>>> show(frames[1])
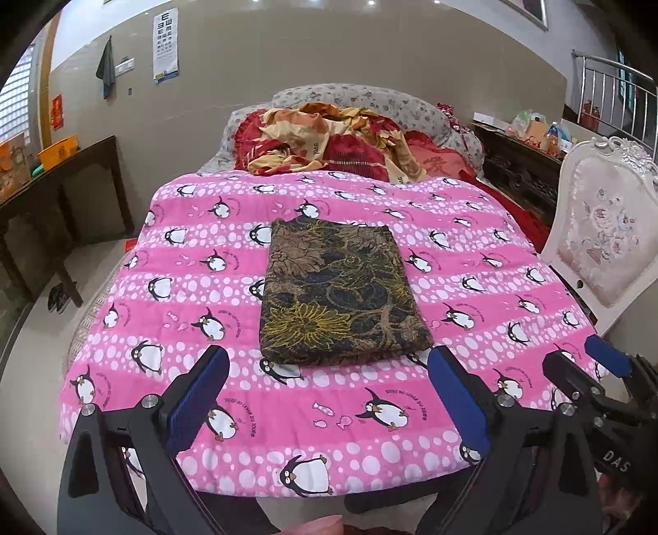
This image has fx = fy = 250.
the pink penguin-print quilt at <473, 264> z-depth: 18.8 inches
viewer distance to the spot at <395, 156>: 37.9 inches
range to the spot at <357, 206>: 21.2 inches
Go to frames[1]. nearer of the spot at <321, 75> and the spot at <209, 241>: the spot at <209, 241>
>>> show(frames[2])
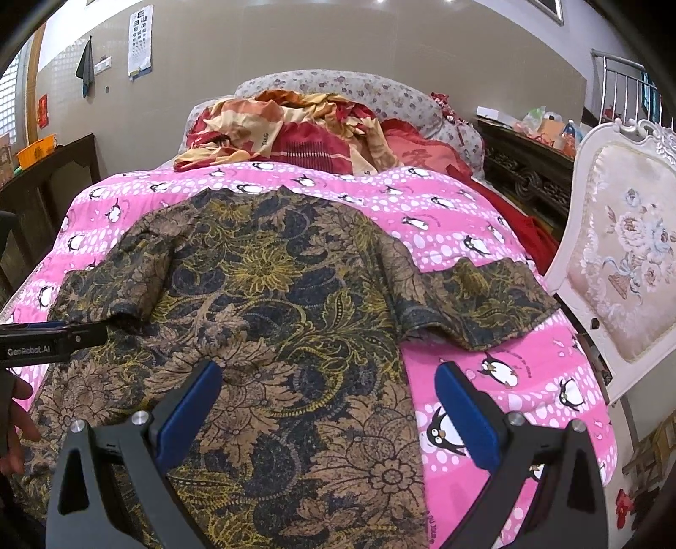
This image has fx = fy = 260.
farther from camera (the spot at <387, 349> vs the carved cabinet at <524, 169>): the carved cabinet at <524, 169>
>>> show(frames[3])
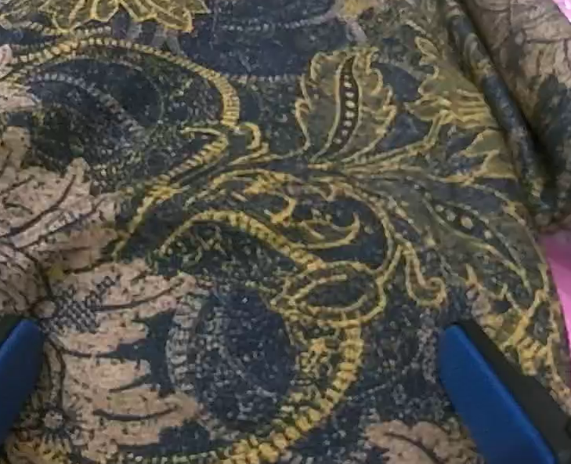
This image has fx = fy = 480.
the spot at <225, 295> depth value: 4.4 inches
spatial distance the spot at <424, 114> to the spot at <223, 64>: 2.8 inches
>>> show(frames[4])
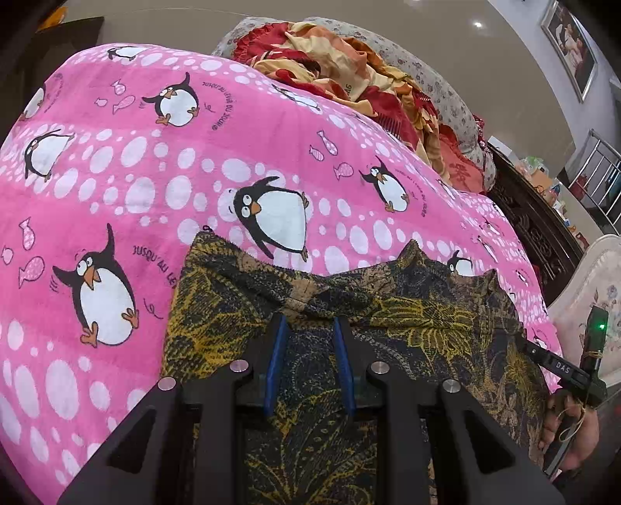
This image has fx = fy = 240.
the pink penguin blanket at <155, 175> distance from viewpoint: 4.3 inches
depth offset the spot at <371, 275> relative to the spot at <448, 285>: -1.2 inches
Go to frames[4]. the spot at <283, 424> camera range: 3.2 inches
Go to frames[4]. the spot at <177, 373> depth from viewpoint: 3.1 inches
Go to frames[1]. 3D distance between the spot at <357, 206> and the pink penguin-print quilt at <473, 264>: 11.1 inches
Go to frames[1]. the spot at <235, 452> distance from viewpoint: 8.1 inches
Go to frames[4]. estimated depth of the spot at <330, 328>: 4.6 inches
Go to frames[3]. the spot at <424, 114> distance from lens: 6.2 inches
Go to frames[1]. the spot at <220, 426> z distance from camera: 8.9 inches
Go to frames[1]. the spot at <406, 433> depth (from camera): 8.6 inches
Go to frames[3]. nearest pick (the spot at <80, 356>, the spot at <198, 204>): the spot at <80, 356>
